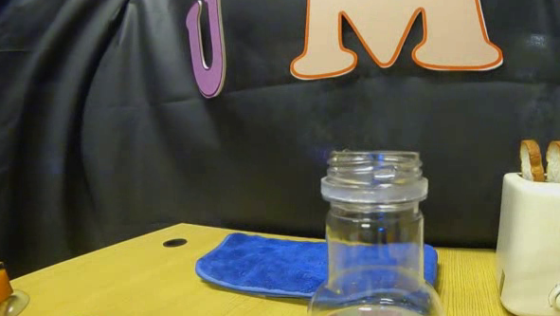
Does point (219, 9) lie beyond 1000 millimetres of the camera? no
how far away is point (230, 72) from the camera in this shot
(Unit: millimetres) 656 millimetres
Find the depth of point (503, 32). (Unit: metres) 0.37 metres
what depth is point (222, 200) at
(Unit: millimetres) 710 millimetres
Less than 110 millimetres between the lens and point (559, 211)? no
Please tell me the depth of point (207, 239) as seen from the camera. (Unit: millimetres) 647 millimetres
